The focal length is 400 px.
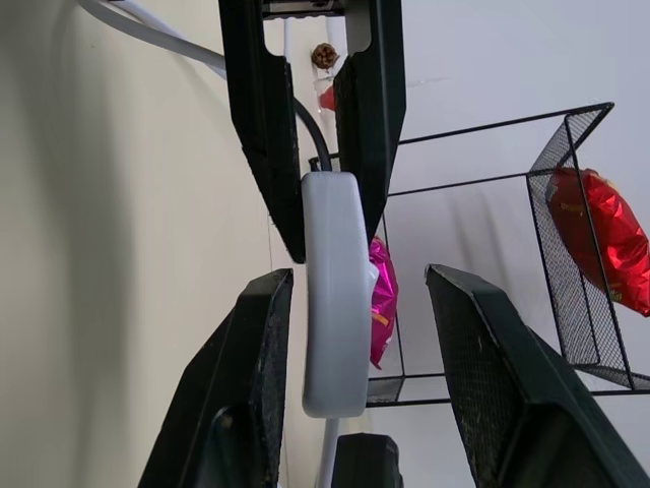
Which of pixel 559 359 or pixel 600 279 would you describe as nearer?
pixel 559 359

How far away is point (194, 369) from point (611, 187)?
1.595 ft

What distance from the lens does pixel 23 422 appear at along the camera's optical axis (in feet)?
0.36

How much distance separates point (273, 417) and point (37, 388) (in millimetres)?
87

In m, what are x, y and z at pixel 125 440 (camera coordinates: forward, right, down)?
(0.144, -0.072, 0.072)

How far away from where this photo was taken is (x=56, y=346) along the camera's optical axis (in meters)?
0.12

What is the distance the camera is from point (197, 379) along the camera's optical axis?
2.60 inches

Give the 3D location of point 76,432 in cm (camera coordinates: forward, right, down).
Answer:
(12.5, -7.8, 6.0)

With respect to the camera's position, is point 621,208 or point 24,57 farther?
point 621,208

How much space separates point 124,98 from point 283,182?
0.389 feet

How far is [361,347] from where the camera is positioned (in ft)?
0.28

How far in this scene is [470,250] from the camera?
0.65m

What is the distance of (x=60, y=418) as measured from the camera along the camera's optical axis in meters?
0.12

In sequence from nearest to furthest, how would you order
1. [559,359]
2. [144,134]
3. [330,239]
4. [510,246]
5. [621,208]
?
[559,359], [330,239], [144,134], [621,208], [510,246]

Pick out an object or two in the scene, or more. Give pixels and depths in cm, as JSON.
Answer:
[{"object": "switch", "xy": [336, 295], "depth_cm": 8.4}]

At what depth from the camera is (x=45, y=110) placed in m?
0.13

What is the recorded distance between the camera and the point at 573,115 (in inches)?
16.45

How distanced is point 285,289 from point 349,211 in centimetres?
2.2
